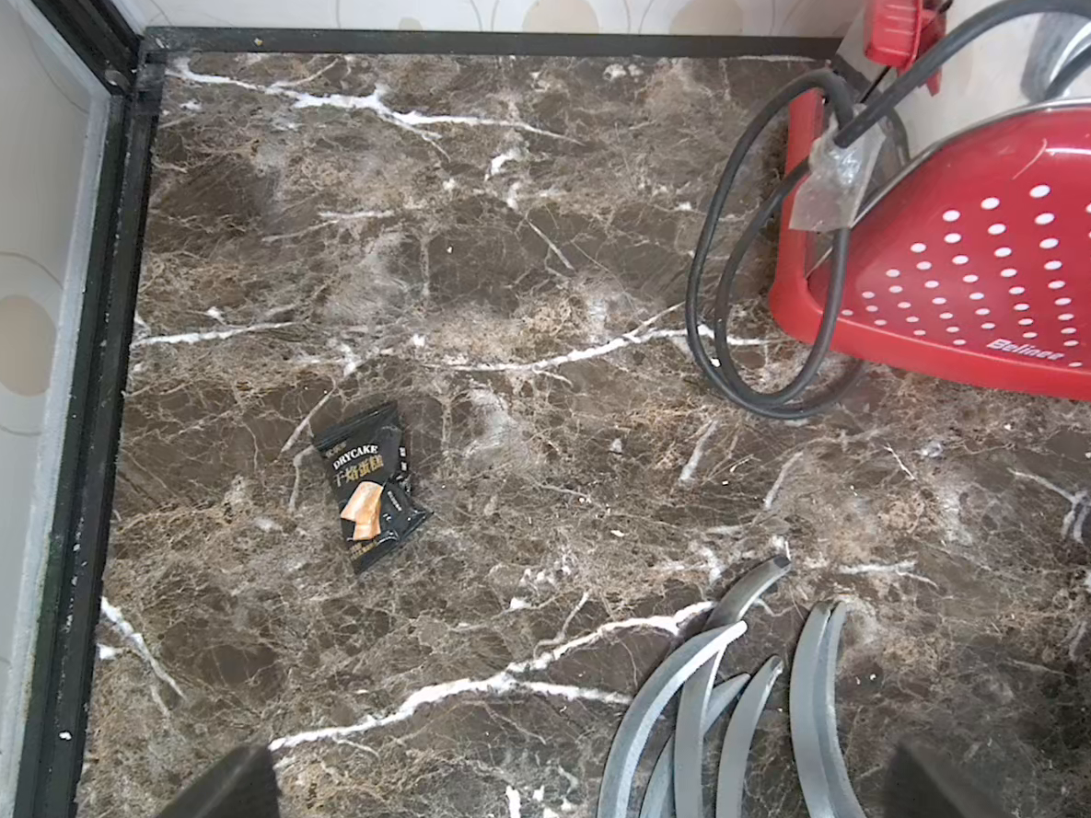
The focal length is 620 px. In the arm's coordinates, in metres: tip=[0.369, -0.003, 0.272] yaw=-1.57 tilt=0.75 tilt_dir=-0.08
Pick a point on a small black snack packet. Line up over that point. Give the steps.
Small black snack packet: pixel (359, 448)
Going straight down, the gripper lands at: (548, 662)
Gap right in the image ≈ -0.108 m
Gap up in the image ≈ 0.110 m
Image right, in the arm's axes = (cos(yaw), sin(yaw)) = (cos(-1.57), sin(-1.57)) = (0.001, -1.000)
Image up, in the arm's axes = (-sin(yaw), cos(yaw)) = (1.000, 0.001)
Move = gap right * image right + gap up * image up = -0.108 * (0.001, -1.000) + 0.110 * (1.000, 0.001) = (0.110, 0.108) m
Goal = tip + move = (0.369, -0.003) + (0.110, 0.108) = (0.479, 0.105) m
Length of the move = sqrt(0.110^2 + 0.108^2) = 0.154 m
Lined up before moving (within 0.02 m)? 0.154 >= 0.02, so no
